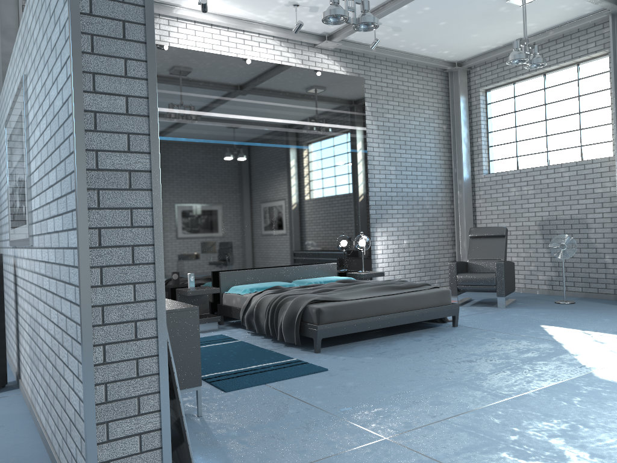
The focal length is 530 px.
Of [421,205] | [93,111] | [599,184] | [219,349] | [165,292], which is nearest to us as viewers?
[93,111]

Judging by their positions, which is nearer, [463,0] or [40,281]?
[40,281]

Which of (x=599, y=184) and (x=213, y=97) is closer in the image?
(x=213, y=97)

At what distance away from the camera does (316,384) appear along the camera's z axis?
3.90m

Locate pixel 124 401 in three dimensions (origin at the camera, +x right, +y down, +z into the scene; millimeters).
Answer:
(-693, 641, 2012)

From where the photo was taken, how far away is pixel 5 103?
4.53 metres

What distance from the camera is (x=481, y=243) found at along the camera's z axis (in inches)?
314

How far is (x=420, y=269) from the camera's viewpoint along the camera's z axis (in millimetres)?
9092

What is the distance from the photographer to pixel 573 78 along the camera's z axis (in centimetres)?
809

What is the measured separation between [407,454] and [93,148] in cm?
201

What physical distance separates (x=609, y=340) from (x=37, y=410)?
15.6 ft

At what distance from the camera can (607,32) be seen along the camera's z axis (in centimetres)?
747

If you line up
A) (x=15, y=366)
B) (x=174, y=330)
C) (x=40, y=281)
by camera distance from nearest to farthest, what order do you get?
(x=40, y=281) → (x=174, y=330) → (x=15, y=366)

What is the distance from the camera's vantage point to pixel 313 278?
7.54m

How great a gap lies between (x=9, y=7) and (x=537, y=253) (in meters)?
7.83

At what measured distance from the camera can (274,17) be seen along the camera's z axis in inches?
280

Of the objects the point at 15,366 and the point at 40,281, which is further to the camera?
the point at 15,366

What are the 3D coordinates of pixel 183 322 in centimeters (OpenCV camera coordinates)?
(-76, 55, 325)

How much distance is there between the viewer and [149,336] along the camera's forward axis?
2069 mm

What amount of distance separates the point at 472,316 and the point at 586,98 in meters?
3.91

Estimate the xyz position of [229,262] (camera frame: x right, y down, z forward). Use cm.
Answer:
(-103, 41, 700)

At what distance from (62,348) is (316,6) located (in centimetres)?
573

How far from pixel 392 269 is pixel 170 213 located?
3855 millimetres
